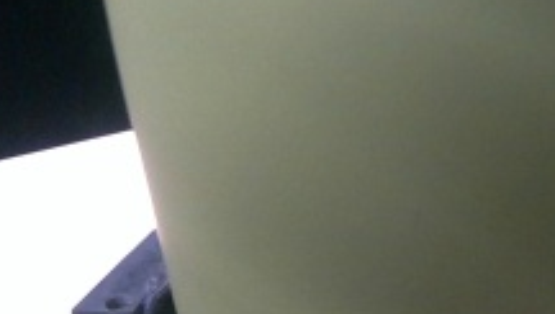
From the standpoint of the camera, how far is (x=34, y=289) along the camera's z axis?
389 millimetres

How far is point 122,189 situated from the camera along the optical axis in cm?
50.5

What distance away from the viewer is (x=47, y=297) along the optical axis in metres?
0.381

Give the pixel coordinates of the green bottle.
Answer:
(507, 166)

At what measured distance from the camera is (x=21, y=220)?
0.461m

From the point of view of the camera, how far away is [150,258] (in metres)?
0.080
